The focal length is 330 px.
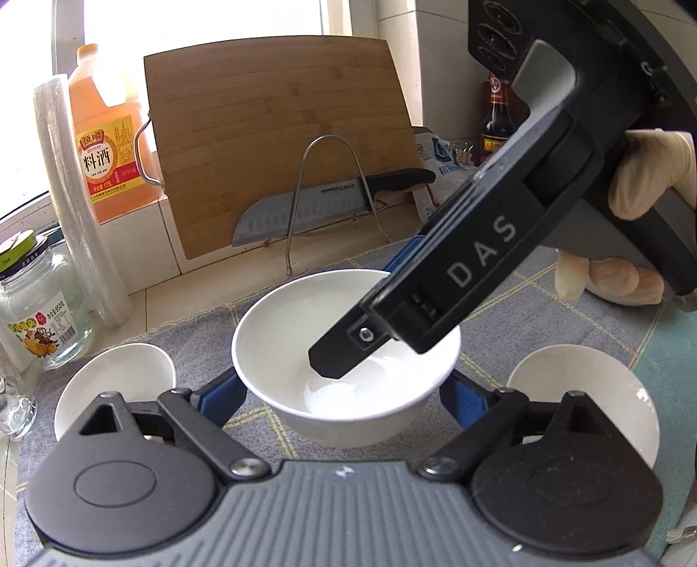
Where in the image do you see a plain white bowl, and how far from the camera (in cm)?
[300, 332], 18.0 cm

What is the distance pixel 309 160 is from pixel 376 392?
0.303 metres

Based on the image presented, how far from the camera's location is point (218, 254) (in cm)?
42.5

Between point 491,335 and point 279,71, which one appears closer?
point 491,335

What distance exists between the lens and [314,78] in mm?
360

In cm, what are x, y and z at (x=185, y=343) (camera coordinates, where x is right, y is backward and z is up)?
(-15.8, -28.4, -5.7)

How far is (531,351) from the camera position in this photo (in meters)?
0.248

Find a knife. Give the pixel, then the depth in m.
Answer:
(304, 209), 0.374 m

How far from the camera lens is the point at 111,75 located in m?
0.266

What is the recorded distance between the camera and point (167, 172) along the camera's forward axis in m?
0.294

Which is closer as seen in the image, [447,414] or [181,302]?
[447,414]

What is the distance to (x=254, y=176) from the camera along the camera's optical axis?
34.3 centimetres

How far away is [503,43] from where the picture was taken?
0.336 ft

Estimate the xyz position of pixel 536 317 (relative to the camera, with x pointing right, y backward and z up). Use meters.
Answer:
(0.185, -0.284, -0.033)

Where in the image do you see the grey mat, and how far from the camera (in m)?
(545, 323), 0.274 m

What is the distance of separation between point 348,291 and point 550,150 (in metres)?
0.140

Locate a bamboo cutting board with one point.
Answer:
(278, 139)

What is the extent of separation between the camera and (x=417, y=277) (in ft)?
0.259

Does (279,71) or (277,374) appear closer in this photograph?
(277,374)

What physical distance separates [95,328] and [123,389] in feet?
0.544

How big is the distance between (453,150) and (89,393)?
56.9 centimetres
